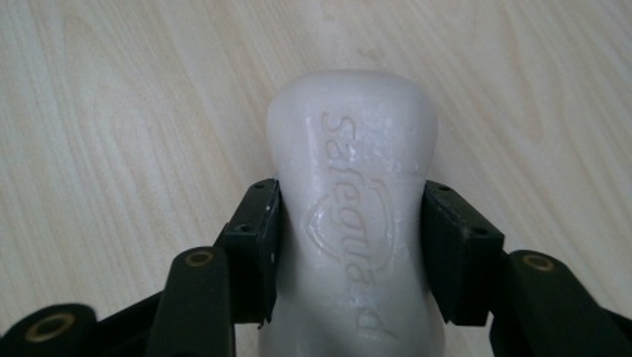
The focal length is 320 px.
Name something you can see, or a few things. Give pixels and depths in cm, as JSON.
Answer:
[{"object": "white soap bar", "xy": [351, 194], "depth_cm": 7.0}]

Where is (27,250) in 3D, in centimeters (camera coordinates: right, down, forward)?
(-11.6, 2.9, 13.0)

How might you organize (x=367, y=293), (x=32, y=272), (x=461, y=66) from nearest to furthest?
(x=367, y=293) → (x=32, y=272) → (x=461, y=66)

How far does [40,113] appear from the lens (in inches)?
5.42

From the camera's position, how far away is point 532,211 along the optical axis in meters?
0.145

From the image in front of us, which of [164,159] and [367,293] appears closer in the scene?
[367,293]

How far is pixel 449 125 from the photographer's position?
0.148m

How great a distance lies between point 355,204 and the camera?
0.229 ft

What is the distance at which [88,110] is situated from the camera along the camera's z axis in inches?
5.47

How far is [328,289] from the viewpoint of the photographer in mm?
68

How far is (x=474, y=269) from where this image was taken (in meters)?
0.066

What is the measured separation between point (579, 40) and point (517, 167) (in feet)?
0.241

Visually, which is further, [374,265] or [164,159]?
[164,159]

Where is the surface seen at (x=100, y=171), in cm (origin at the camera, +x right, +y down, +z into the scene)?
(-9.1, -0.3, 13.6)

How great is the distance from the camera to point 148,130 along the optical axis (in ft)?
0.458

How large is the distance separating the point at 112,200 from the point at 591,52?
0.232 m

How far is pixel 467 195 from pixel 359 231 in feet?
0.312

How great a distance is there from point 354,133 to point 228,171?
0.082 meters
